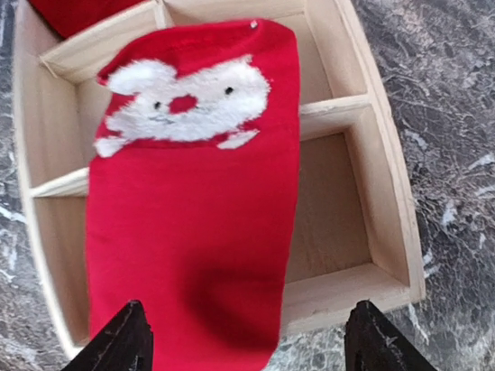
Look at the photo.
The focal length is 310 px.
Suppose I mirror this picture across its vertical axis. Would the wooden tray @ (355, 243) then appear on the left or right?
left
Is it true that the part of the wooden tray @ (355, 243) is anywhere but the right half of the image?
no
